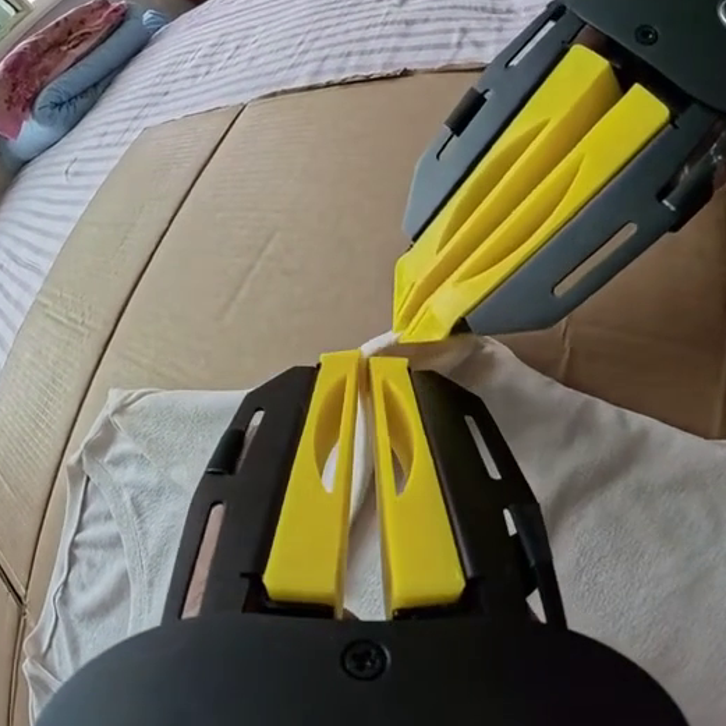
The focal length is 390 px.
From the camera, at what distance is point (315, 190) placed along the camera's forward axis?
1.378 ft

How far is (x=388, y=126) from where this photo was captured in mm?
416

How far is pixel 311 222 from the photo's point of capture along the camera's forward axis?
1.325 feet

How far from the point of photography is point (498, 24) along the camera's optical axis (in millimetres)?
475

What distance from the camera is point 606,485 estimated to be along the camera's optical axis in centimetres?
21.9

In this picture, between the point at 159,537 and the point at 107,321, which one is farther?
the point at 107,321

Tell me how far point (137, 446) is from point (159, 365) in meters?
0.097

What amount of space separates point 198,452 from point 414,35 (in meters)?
0.713

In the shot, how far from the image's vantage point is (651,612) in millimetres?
181

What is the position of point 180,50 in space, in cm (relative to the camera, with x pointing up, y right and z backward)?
(104.9, -60.7, -98.2)

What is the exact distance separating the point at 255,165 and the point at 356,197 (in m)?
0.194

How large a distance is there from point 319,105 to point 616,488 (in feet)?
1.866

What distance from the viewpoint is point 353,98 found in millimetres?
465

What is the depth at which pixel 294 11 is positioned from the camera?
0.768m

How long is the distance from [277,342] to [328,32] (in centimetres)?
72.2

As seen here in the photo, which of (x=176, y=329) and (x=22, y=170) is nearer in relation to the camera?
(x=176, y=329)

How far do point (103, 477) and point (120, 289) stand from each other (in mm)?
280

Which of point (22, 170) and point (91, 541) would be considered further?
point (22, 170)

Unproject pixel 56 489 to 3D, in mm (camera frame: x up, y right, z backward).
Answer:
(-176, -419, -423)

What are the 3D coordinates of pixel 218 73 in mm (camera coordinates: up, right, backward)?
(717, -354, -775)

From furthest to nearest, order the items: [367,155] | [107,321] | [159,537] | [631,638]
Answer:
[107,321] → [367,155] → [159,537] → [631,638]

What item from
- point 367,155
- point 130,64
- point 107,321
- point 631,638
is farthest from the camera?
point 130,64

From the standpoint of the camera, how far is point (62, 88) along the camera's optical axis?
1.047 metres
